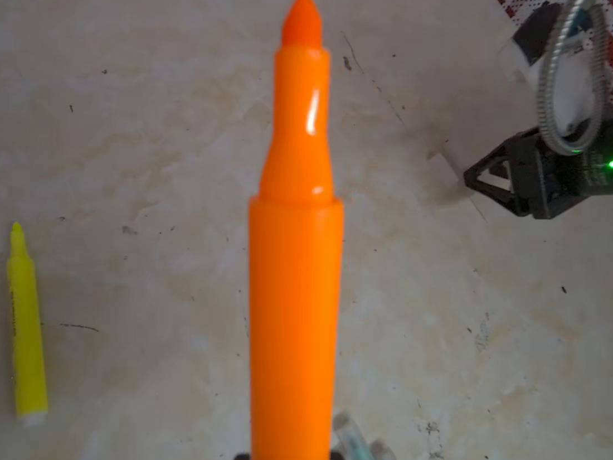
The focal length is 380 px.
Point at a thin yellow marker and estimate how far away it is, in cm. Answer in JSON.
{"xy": [26, 327], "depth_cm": 22.9}
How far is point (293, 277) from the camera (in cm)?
6.1
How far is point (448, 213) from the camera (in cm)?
39.8
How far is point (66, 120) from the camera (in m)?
0.298
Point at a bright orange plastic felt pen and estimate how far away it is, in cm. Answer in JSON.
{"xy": [295, 302], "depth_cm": 6.1}
